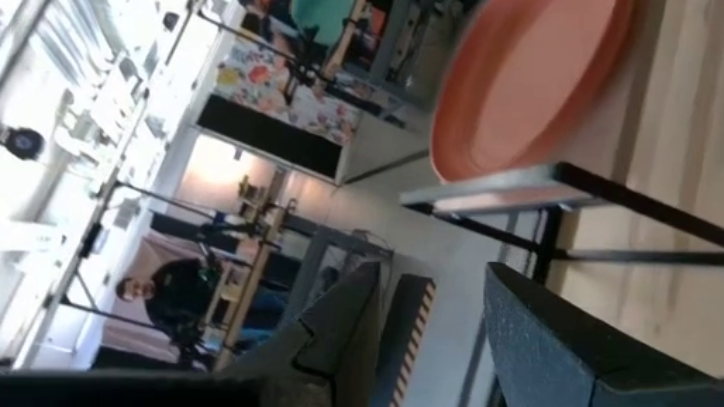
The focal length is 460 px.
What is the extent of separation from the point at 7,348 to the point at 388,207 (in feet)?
10.798

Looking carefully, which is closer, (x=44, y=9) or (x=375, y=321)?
(x=375, y=321)

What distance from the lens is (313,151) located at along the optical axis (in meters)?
4.846

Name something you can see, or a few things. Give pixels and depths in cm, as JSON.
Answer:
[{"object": "orange-red plate", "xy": [543, 61], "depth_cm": 33.0}]

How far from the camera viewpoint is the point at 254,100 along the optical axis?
4489 mm

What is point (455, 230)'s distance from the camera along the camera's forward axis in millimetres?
2527

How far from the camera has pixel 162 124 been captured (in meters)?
4.445

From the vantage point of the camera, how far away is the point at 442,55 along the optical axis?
4079 mm

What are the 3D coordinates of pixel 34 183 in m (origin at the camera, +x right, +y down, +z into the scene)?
(-2.654, -0.160, 3.885)

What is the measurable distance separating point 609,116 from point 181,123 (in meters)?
4.722

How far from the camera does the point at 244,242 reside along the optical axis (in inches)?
137.57

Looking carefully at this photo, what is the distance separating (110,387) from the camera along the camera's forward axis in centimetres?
3.7

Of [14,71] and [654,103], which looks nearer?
[654,103]

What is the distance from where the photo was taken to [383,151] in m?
4.441

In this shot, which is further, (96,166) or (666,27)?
(96,166)

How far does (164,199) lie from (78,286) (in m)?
1.011

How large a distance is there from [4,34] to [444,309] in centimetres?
327.9

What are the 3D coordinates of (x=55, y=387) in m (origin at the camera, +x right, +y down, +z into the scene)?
(-0.024, 0.014, 0.037)
